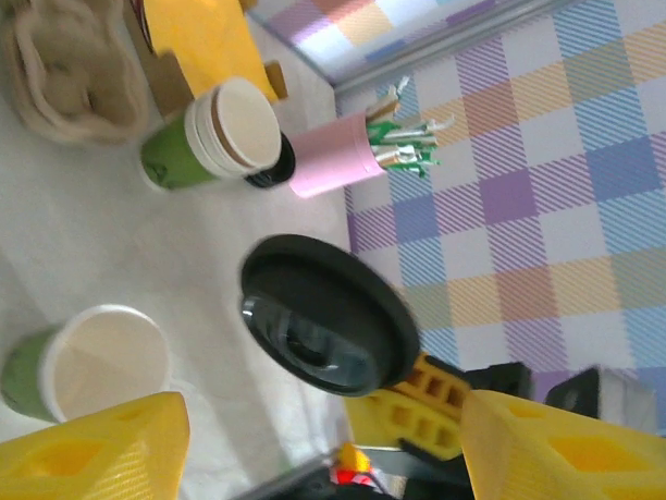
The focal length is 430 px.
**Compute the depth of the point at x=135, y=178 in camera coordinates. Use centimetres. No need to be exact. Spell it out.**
Forty-five centimetres.

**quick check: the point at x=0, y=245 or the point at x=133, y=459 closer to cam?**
The point at x=133, y=459.

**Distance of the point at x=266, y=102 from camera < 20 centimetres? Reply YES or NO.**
NO.

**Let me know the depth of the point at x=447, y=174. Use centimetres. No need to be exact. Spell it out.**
Eighty-four centimetres.

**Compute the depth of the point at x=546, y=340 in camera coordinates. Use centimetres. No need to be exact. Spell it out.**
Seventy-two centimetres.

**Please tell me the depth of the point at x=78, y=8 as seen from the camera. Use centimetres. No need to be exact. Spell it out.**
Thirty-six centimetres.

